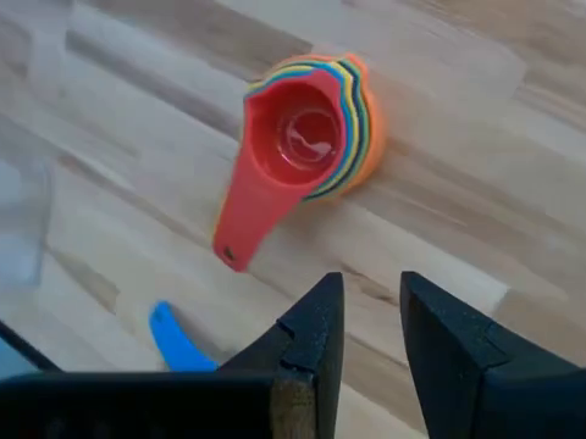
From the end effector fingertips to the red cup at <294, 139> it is 15.2 cm.
